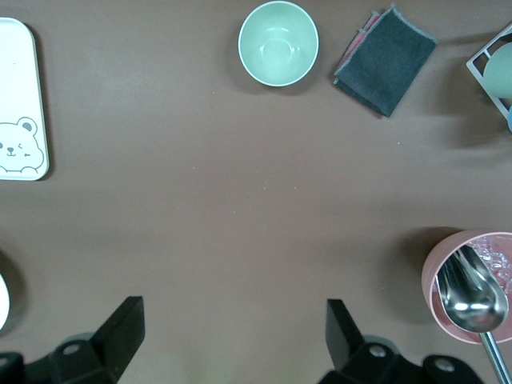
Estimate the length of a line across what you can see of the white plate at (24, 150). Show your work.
Actual span ≈ 26.0 cm
Edge pixels: (24, 25), (24, 179)
Apparent span = 179 - 25 = 154 px
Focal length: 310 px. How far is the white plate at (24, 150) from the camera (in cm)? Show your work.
Depth = focal length × actual span / apparent span = 310 × 26.0 / 154 = 52.3 cm
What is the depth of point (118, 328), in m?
0.122
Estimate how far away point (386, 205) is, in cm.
55.3
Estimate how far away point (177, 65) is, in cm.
51.5
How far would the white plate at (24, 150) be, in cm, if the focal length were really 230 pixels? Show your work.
Depth = focal length × actual span / apparent span = 230 × 26.0 / 154 = 38.8 cm
